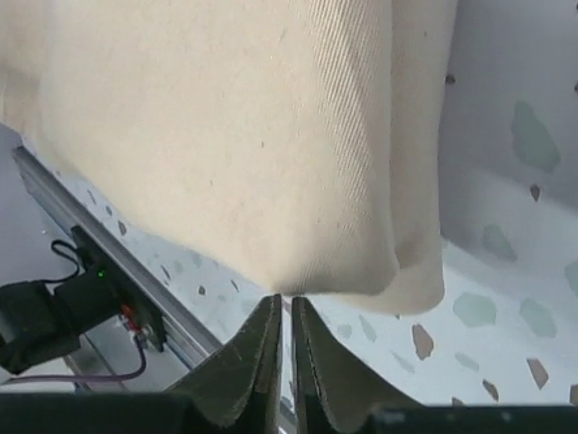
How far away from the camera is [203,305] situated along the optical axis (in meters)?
0.432

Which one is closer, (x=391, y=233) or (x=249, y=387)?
(x=249, y=387)

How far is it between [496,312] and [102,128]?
0.168 metres

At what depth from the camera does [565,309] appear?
0.169 m

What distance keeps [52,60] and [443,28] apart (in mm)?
163

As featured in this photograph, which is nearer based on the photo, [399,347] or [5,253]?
[399,347]

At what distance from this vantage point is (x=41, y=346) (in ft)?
1.697

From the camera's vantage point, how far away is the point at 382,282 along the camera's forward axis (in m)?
0.136

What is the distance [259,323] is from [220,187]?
56 millimetres

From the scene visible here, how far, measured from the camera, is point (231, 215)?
15.9cm

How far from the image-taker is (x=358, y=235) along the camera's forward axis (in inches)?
5.06

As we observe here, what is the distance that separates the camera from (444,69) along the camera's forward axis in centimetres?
14.4

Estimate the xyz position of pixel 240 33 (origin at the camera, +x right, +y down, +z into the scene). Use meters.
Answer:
(-0.012, -0.045, 0.130)

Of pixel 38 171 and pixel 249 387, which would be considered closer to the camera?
pixel 249 387

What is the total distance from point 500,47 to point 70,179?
53.1 centimetres

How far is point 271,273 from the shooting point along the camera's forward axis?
0.149m

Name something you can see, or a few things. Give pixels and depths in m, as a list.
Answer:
- cloth (216, 97): 0.146 m

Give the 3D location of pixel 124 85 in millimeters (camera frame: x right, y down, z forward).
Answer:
(-57, -46, 181)
